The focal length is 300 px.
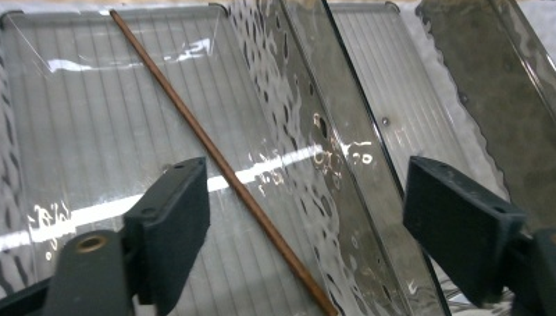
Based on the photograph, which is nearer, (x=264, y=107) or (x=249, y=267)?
(x=249, y=267)

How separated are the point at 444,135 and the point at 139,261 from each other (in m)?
0.276

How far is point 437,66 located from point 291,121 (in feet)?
0.630

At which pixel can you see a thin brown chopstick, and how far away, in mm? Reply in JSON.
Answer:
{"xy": [218, 160], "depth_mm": 199}

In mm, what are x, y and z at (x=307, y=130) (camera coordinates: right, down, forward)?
(17, -16, 170)

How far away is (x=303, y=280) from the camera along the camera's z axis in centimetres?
19.1

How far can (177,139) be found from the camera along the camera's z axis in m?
0.200

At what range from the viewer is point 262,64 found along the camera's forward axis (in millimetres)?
208

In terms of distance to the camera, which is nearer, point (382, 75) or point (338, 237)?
point (338, 237)

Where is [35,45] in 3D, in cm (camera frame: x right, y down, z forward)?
(-15.5, -7.2, 19.4)

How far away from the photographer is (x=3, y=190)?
146 mm

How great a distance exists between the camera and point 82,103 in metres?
0.191

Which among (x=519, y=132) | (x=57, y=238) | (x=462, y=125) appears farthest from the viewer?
(x=462, y=125)

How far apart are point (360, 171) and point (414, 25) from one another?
23.0 centimetres

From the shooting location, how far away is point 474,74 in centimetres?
25.8

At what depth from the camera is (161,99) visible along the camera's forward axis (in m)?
0.206

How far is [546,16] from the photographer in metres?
0.337

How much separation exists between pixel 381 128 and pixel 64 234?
23.1 centimetres
